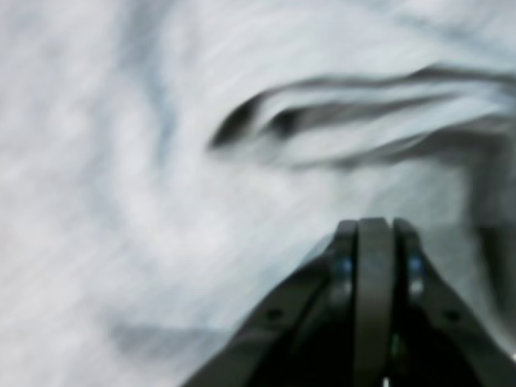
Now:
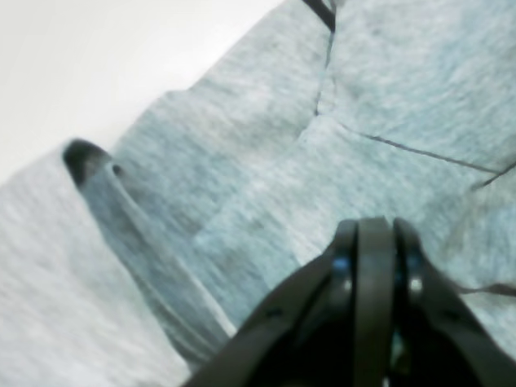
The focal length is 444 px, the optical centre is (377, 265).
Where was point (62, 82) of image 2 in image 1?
out of view
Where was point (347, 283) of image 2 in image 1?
on the gripper
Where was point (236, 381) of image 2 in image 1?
on the gripper
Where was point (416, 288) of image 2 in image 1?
on the gripper
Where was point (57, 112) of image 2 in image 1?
out of view
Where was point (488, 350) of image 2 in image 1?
on the gripper
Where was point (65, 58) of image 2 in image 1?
out of view
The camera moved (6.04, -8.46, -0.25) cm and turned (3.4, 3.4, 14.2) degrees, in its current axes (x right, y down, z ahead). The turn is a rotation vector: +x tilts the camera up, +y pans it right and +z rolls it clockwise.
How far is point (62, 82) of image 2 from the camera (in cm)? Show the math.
Same point in image 1: out of view, so can't triangulate
Estimated depth ≈ 14.7 cm
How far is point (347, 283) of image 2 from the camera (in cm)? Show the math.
Same point in image 1: it moves with the camera, so can't triangulate
Estimated depth ≈ 9.7 cm
